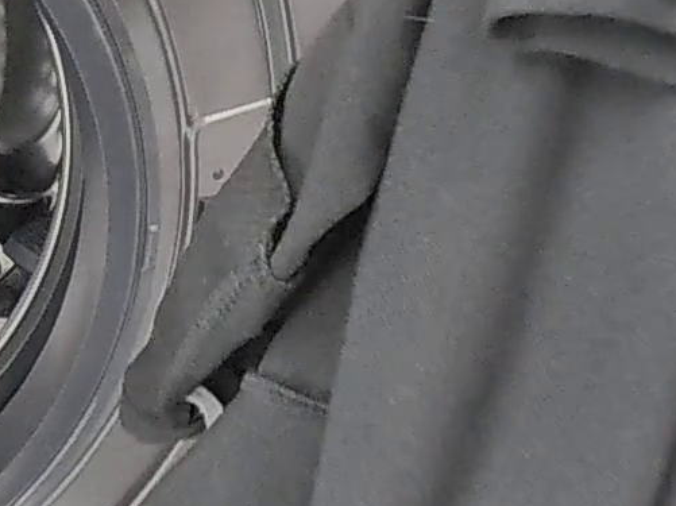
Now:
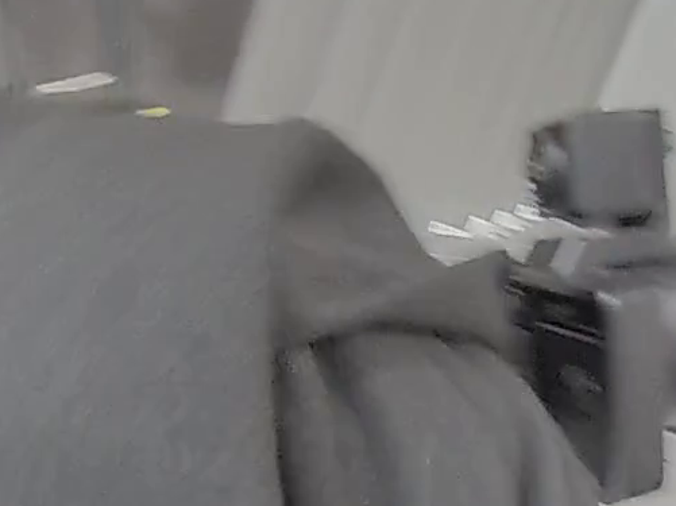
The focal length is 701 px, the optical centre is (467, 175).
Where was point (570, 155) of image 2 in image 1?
moved
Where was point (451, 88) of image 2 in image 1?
hidden
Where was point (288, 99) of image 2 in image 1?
hidden
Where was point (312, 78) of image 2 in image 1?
hidden
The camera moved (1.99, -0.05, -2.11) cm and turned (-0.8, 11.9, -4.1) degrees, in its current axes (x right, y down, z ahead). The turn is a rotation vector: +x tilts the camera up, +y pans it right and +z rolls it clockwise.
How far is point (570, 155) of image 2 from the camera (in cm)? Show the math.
Same point in image 1: it moved, so can't triangulate
Estimated depth ~ 18.7 cm
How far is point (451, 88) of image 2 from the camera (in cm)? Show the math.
Same point in image 1: hidden, so can't triangulate
Estimated depth ~ 152.8 cm
